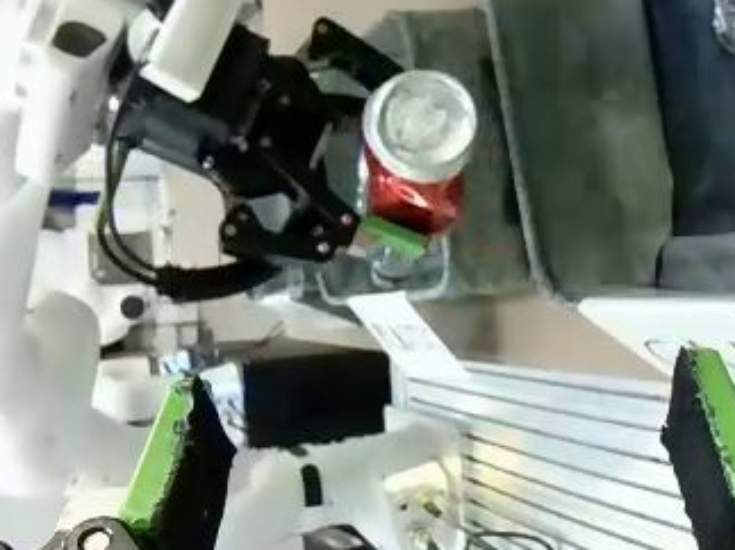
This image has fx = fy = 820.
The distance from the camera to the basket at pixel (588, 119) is 0.500m.
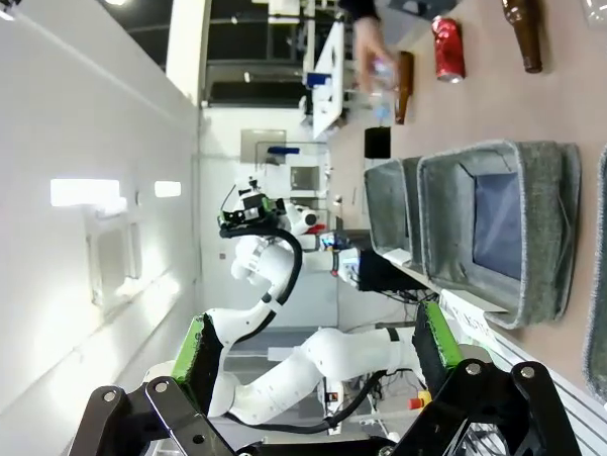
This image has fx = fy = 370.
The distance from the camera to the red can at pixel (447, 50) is 0.603m.
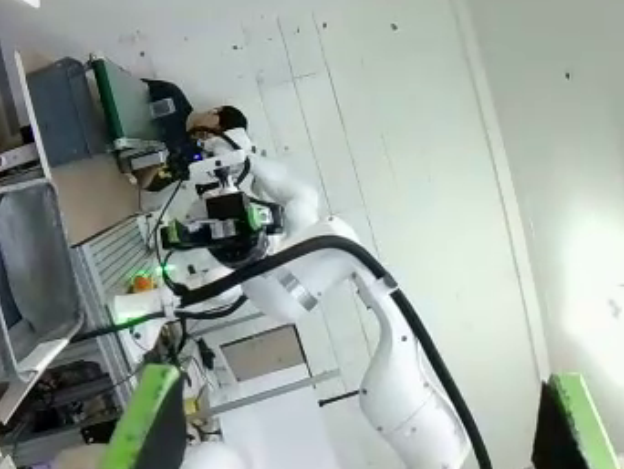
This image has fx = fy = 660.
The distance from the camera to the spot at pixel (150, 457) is 0.128m.
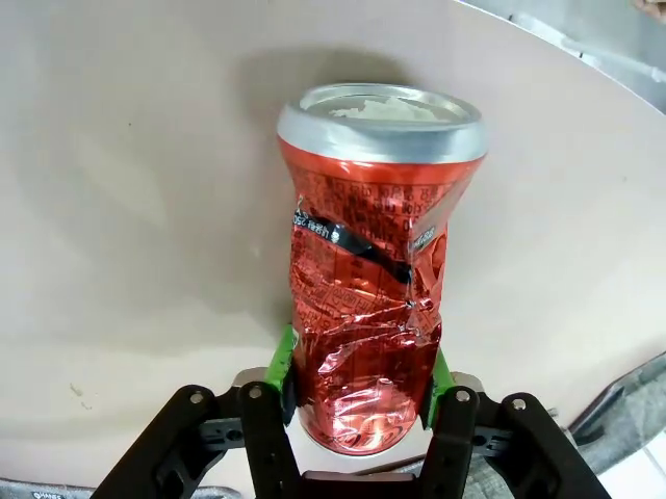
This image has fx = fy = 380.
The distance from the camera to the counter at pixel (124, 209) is 0.104m.
